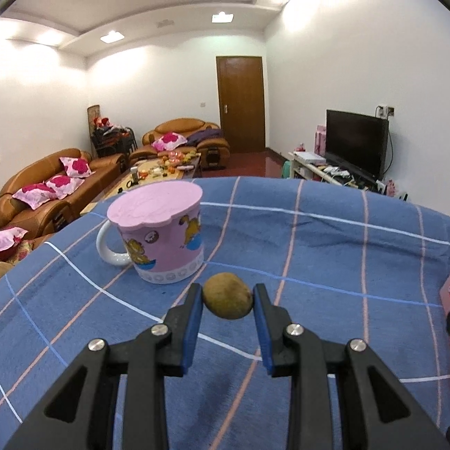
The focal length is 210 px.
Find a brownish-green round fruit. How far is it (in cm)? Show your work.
Pixel: (226, 294)
Opposite edges: (210, 277), (243, 316)
Size in the image = √((243 − 210)² + (316 − 277)²) = 51 px
Physical size ≈ 2.8 cm
Depth = focal length × physical size / size in the image = 210 × 2.8 / 51 = 11.5 cm
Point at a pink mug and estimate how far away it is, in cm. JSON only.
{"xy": [156, 219], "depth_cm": 17.1}
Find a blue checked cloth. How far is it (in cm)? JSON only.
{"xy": [354, 263], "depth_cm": 21.1}
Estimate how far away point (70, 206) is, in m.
1.60
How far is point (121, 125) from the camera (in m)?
3.43
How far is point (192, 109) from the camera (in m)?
3.50
